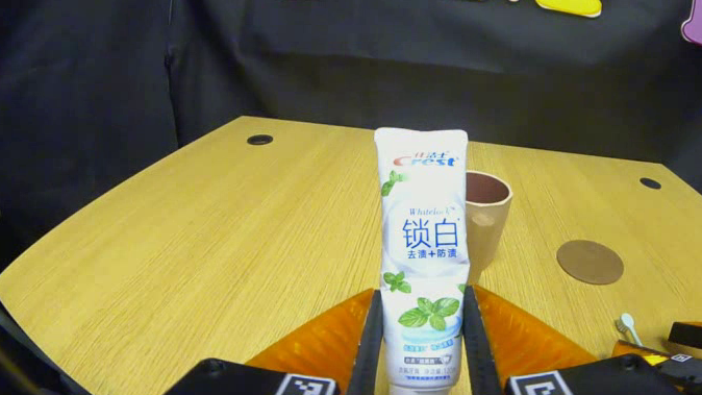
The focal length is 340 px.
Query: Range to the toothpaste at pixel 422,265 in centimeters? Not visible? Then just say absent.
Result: 13
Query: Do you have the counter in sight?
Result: yes
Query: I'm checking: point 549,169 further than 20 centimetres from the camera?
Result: yes
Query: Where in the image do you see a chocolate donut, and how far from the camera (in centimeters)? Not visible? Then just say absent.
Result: absent
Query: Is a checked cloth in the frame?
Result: no
